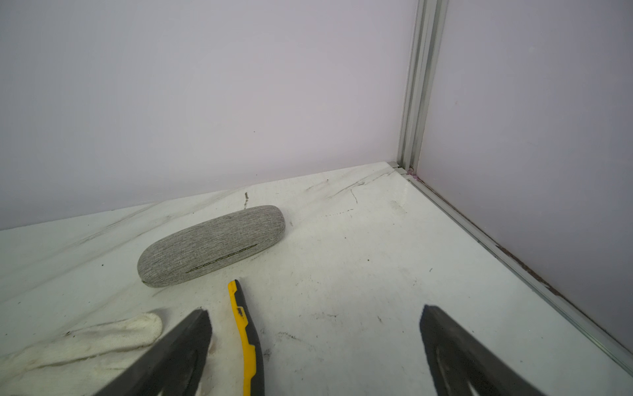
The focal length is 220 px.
Query: Which one's further back, the surface at (471, 107) or the surface at (547, 174)? Answer in JSON.
Result: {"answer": "surface at (471, 107)"}
Query: Please compute the straight-line distance between the surface at (91, 382) and the surface at (471, 107). Give it in inches. Answer in JSON.
Result: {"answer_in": 18.8}
Query: Camera-to-surface at (105, 135) range? Give it in inches. Answer in JSON.
Result: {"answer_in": 13.4}
Query: For the log: distance between the surface at (153, 373) and the surface at (547, 174)? Give it in inches. Answer in JSON.
Result: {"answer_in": 14.1}
Query: Any idea how far the surface at (312, 177) is from the surface at (105, 135)? Give it in inches. Answer in JSON.
Result: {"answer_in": 13.0}
Query: the depth at the surface at (153, 373)? Give it in inches. Answer in JSON.
Result: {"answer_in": 2.5}
Query: Is the surface at (91, 382) less than 4 inches out from the lens? Answer in JSON.
Result: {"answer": false}
Query: What's the distance from my viewpoint to the surface at (154, 291)? Give it in inches. Answer in JSON.
Result: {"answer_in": 9.3}
